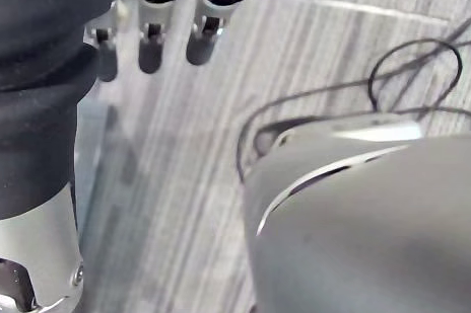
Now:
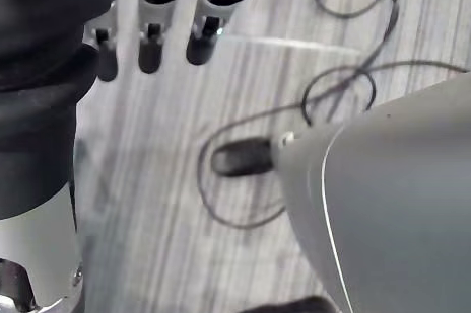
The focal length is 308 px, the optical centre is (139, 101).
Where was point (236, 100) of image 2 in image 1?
[290, 72]
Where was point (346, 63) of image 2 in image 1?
[429, 35]
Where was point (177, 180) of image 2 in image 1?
[214, 155]
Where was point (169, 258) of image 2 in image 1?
[199, 234]
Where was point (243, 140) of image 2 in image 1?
[293, 119]
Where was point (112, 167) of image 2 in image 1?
[145, 136]
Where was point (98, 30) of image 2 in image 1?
on the gripper
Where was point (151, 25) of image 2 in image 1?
on the gripper
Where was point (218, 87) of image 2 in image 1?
[270, 57]
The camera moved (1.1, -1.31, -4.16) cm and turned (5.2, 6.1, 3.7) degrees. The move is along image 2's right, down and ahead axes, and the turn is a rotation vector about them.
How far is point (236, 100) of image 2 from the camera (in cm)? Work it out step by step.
Same point in image 1: (290, 72)
Lens distortion: small
Corrected for the turn = (290, 72) rotated by (-5.2, -6.1, -3.7) degrees = (249, 93)
Disparity in x = 249 - 236 = 13 px
Pixels from centre = 249 - 139 = 110 px
Depth = (focal length * move right - pixels from centre * move ahead) / disparity = (308 * 1.1 - 110 * (-4.16)) / 13 = (338.8 - (-457.6)) / 13 = 796.4 / 13 = 61.3 cm
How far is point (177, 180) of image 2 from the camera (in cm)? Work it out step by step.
Same point in image 1: (214, 155)
Lens distortion: small
Corrected for the turn = (214, 155) rotated by (-5.2, -6.1, -3.7) degrees = (185, 179)
Disparity in x = 185 - 177 = 8 px, too small to triangulate
Estimated depth: about 62.2 cm
